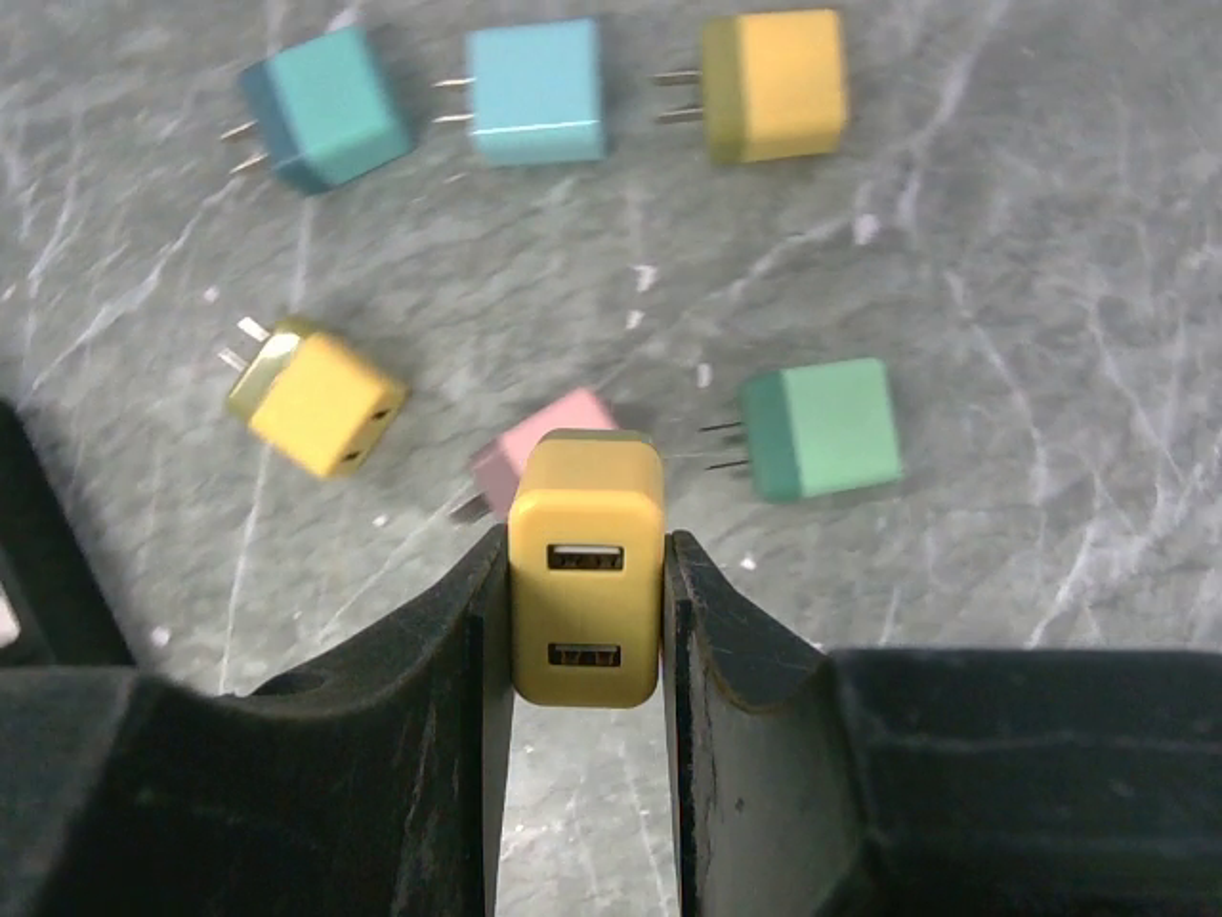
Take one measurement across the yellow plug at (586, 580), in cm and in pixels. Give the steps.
Actual size ≈ 5.3 cm
Edge pixels: (586, 430), (586, 705)
Size in the image = 705 − 430 = 275 px
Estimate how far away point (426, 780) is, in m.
0.08
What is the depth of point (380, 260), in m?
0.28
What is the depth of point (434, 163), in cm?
27.4
